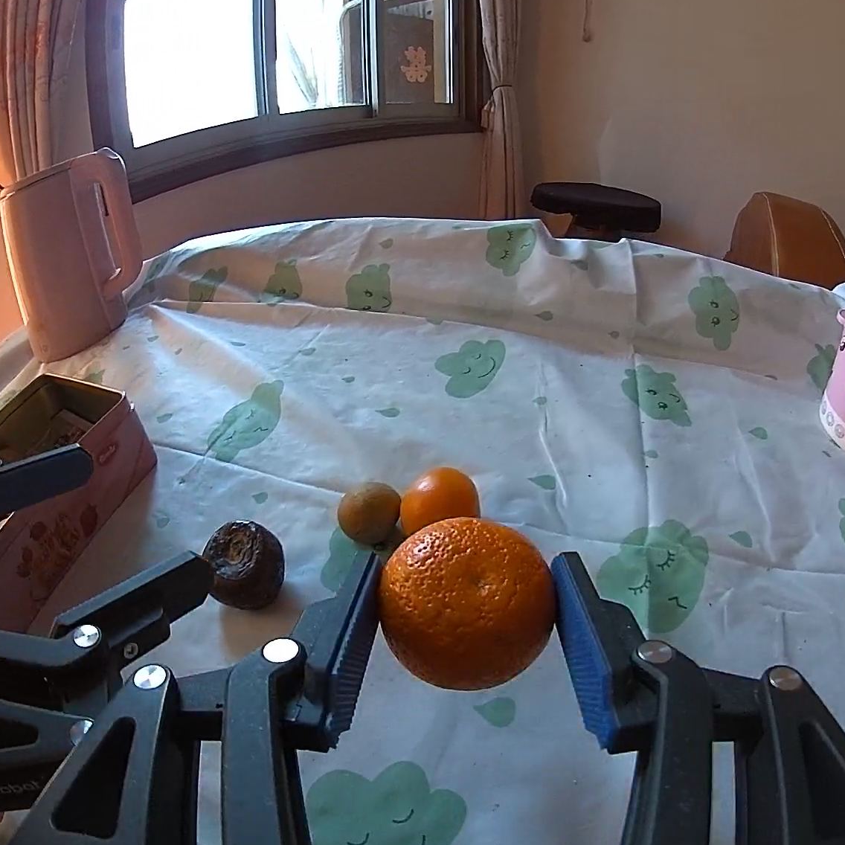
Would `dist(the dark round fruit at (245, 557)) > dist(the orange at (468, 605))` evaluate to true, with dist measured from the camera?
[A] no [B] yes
B
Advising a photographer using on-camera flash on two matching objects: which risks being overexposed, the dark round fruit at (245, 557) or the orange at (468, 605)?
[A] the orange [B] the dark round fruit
A
